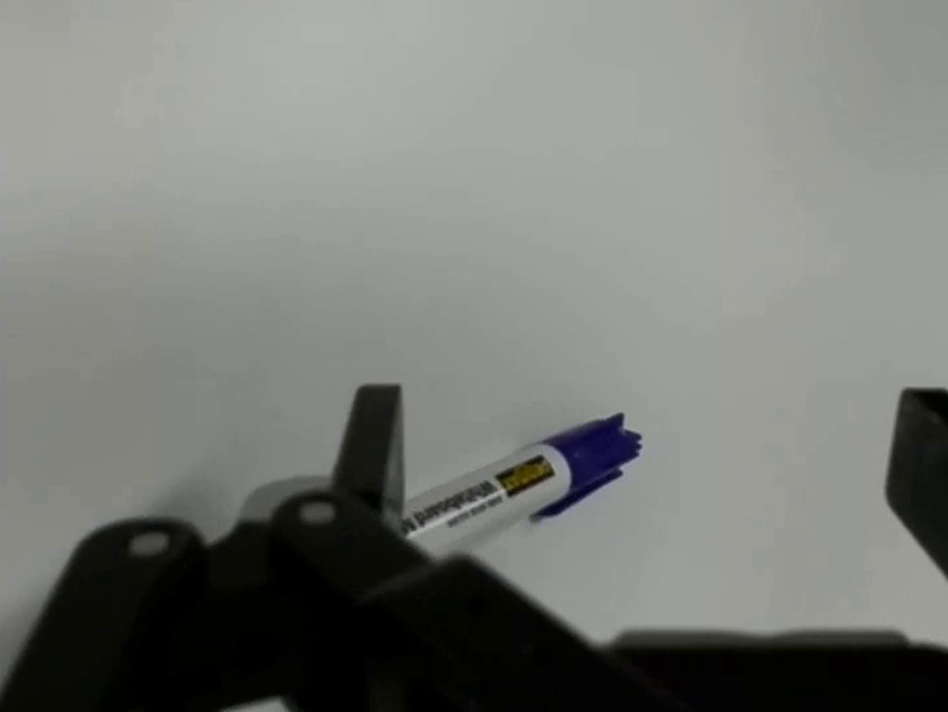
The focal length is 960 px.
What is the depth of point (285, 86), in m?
0.207
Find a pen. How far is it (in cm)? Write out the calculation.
Location: (530, 486)
Opposite edges: (510, 455), (535, 518)
Size in the image = √((535 - 510)² + (518 - 455)²) = 68 px
Physical size ≈ 1.8 cm
Depth = focal length × physical size / size in the image = 960 × 1.8 / 68 = 25.4 cm
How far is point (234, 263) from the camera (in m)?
0.190
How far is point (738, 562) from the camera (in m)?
0.325
